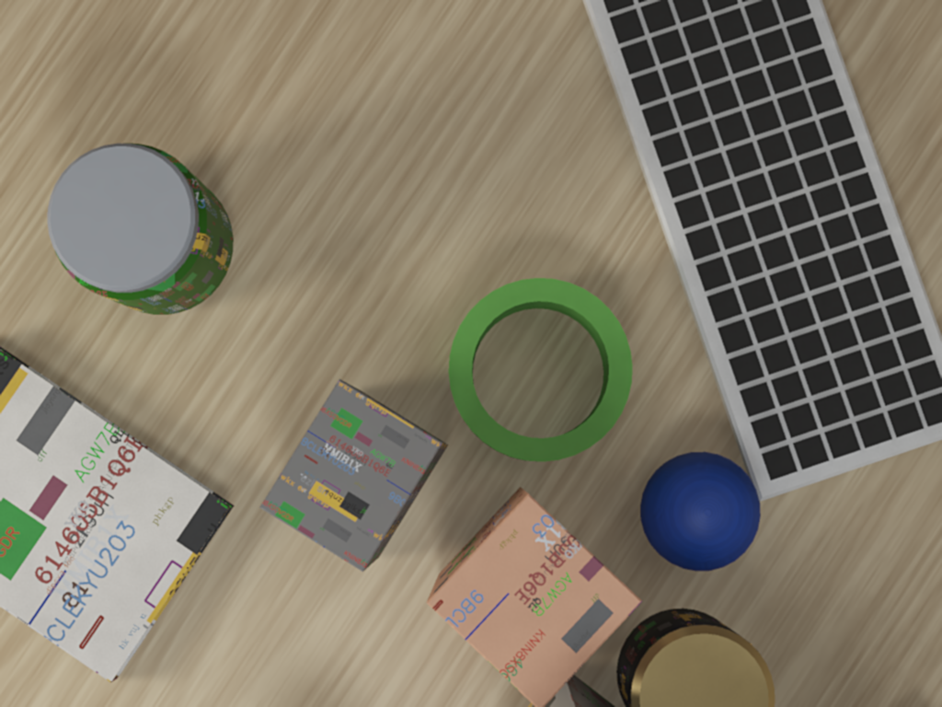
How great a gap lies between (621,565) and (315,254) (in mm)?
253

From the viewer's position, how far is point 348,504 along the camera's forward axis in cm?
87.7

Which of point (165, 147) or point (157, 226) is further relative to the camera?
point (165, 147)

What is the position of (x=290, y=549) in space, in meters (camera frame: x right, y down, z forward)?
(-0.105, 0.113, 1.008)

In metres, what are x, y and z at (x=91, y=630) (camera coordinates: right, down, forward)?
(-0.215, 0.157, 0.989)

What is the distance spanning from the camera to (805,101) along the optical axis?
3.291ft

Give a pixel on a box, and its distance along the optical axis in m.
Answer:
(531, 598), 0.799 m

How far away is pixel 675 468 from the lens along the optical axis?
958 mm

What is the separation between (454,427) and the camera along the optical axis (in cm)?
101.1

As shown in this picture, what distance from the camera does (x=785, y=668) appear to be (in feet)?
3.283

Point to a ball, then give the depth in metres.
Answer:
(700,511), 0.940 metres

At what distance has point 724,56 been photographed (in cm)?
100.8

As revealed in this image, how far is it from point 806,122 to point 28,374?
18.52 inches

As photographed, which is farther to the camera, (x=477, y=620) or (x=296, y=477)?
(x=296, y=477)

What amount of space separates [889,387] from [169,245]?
1.351ft

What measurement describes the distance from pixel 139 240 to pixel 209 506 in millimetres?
175

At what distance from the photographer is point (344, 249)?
1.018m

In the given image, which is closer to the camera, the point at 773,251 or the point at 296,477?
the point at 296,477

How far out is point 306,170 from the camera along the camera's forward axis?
102.1 centimetres
